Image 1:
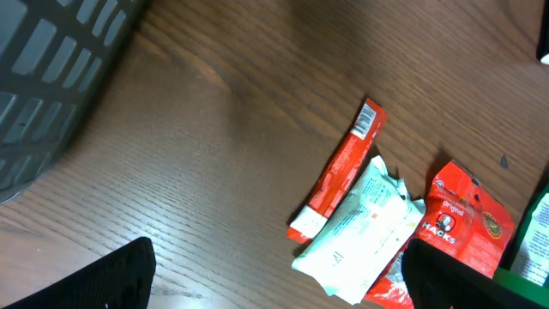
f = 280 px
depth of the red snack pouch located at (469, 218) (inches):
10.8
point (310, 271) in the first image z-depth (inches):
10.5
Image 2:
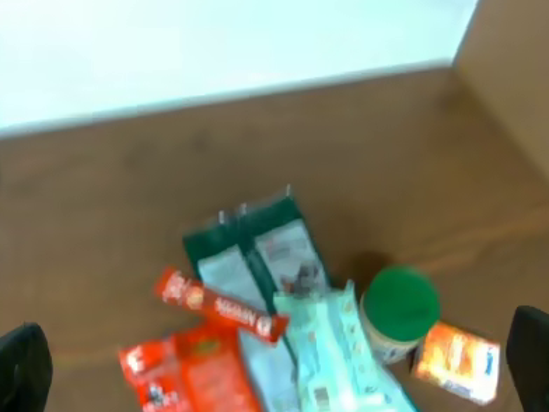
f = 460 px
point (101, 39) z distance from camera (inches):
21.3
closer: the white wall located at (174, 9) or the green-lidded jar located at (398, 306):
green-lidded jar
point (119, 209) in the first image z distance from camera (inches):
9.6
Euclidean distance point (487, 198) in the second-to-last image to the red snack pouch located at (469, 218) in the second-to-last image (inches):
2.0
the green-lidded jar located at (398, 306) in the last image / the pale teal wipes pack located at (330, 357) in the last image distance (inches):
3.1
